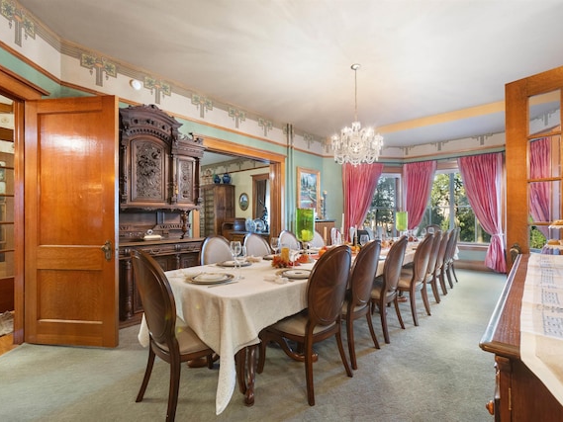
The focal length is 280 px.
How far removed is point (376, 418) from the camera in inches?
59.8

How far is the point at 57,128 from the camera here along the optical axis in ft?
8.35

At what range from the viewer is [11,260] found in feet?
11.7

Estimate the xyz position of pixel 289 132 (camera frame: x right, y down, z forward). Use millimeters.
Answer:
(157, -1458, 5241)

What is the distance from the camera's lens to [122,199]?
3.03 meters

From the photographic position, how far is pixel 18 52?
2334 mm

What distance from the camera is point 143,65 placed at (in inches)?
127

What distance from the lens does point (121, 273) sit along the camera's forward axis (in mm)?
2905

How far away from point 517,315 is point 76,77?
378cm

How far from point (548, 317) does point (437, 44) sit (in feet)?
9.34

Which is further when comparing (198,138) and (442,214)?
(442,214)

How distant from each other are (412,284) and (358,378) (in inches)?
49.9

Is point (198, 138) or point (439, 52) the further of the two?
point (198, 138)

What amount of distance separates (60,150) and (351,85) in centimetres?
318

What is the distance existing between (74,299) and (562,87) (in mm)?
3842

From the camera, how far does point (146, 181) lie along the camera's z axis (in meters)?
3.28

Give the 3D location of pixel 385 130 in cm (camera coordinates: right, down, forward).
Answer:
(198, -152, 524)

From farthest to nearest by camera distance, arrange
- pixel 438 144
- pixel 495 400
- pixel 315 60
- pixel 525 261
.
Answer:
pixel 438 144
pixel 315 60
pixel 525 261
pixel 495 400

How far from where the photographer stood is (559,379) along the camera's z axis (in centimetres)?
47

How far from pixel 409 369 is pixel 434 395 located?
0.31m

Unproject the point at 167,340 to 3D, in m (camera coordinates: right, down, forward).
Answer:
(-0.59, 0.67, 1.48)

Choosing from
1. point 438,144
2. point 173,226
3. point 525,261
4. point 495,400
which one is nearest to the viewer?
point 495,400

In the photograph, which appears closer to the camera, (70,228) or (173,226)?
(70,228)
